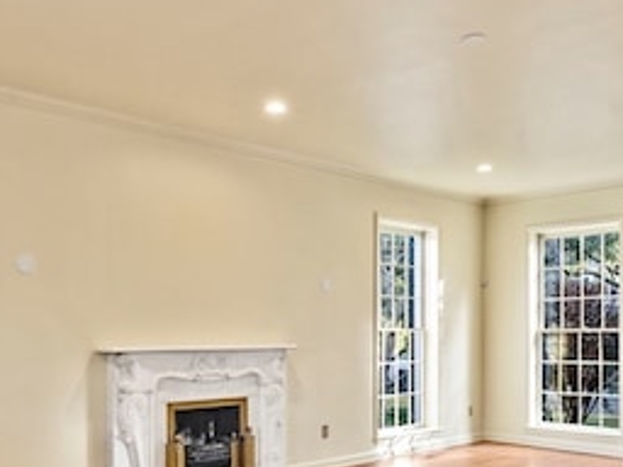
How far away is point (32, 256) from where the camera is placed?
15.5 feet

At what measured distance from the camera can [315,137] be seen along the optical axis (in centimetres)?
584

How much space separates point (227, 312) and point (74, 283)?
1321mm

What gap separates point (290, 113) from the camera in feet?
17.1

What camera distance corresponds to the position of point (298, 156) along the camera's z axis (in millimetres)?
6381

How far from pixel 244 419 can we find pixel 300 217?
1.84m

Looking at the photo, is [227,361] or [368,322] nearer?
[227,361]

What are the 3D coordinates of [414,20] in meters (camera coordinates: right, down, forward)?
(0.49, -1.00, 3.72)

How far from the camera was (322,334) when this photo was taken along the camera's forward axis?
21.4 feet

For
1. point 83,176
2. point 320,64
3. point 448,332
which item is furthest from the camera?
point 448,332

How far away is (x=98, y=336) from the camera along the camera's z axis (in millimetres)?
5019

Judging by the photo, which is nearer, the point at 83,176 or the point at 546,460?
the point at 83,176

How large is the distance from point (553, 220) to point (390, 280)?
1899 millimetres

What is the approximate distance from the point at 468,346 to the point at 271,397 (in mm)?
3074

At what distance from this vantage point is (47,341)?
187 inches

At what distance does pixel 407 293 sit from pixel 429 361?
76cm

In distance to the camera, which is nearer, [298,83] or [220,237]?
[298,83]

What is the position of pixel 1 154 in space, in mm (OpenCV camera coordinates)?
(-1958, -476, 4682)

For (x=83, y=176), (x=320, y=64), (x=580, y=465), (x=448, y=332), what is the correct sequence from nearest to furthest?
(x=320, y=64)
(x=83, y=176)
(x=580, y=465)
(x=448, y=332)

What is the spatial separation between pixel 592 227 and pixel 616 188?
1.48 feet

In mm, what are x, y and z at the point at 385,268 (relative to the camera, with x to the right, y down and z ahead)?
(746, 387, 7451)

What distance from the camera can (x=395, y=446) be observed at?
23.3ft

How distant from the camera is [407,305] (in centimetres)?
764
